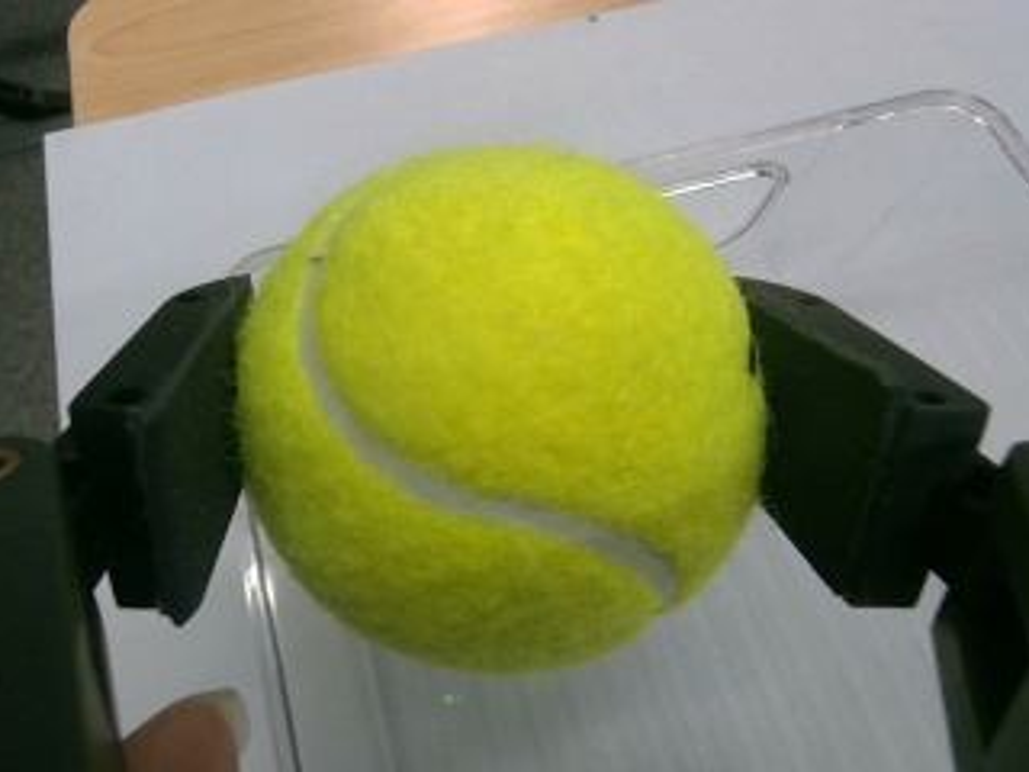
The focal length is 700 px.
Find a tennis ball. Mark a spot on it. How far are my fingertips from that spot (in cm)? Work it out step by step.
Where the fingertips would meet: pixel (474, 356), depth: about 10.8 cm
Tennis ball: pixel (503, 406), depth: about 7.8 cm
Forward = object depth - fingertip depth = 7.8 - 10.8 = -3.0 cm
Right of the fingertips: about 0.2 cm
Down from the fingertips: about 0.7 cm
Distance = sqrt(forward^2 + right^2 + down^2) = sqrt((-3.0)^2 + 0.2^2 + 0.7^2) = 3.1 cm
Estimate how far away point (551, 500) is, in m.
0.078
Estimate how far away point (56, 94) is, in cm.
112.6
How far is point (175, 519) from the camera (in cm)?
8.0
